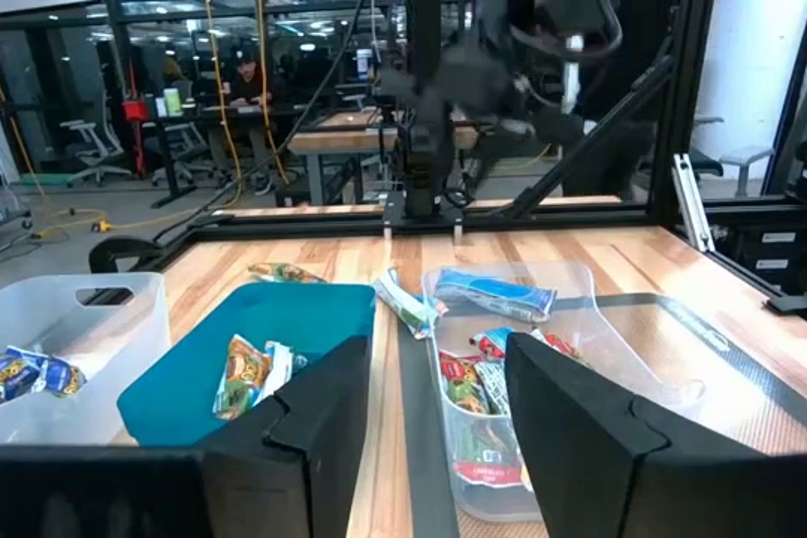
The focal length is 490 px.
The gap between the jaw tips and the teal bin at pixel (308, 316) is about 341 millimeters.
